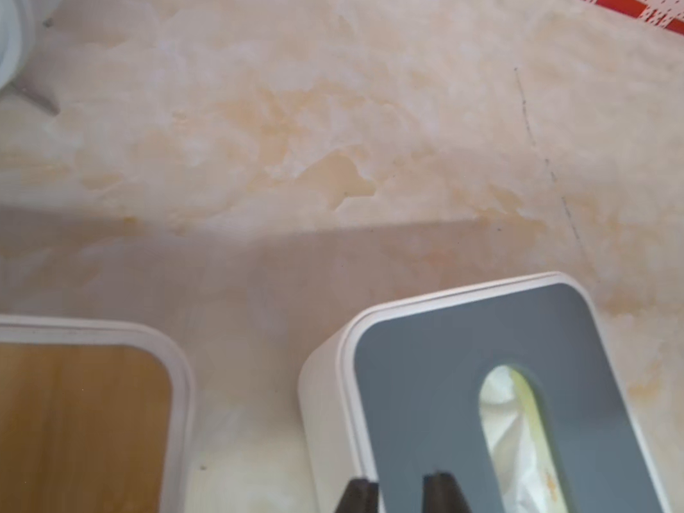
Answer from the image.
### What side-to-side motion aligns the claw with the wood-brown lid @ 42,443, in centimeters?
left by 8.3

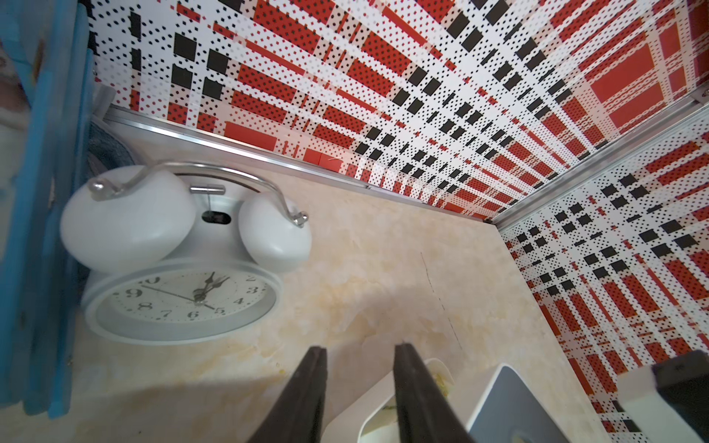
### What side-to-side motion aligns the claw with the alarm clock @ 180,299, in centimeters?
left by 11.6

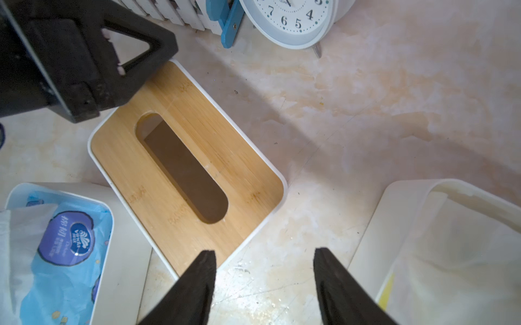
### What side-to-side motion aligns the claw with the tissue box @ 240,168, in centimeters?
left by 1.8

